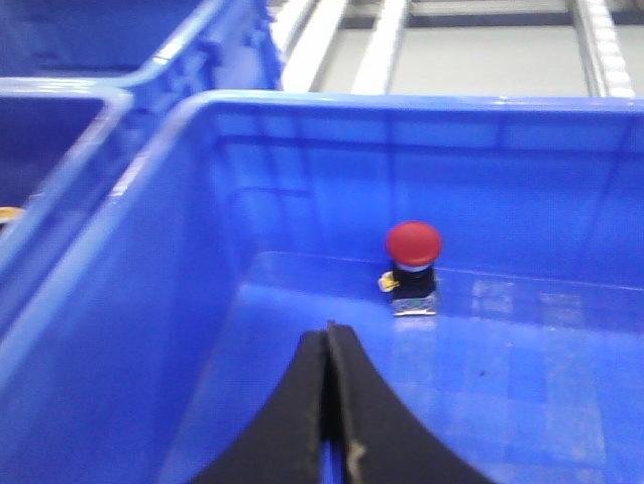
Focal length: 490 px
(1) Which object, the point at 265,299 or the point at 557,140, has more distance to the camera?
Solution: the point at 265,299
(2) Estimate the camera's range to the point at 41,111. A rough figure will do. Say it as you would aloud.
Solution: three hundred seventy-four millimetres
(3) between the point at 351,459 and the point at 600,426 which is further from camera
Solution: the point at 600,426
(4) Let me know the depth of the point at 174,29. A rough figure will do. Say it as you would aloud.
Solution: six hundred thirty millimetres
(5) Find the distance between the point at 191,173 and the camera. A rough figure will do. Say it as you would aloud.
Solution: three hundred twenty-seven millimetres
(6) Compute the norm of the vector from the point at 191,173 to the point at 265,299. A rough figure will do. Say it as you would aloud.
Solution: one hundred twenty-five millimetres
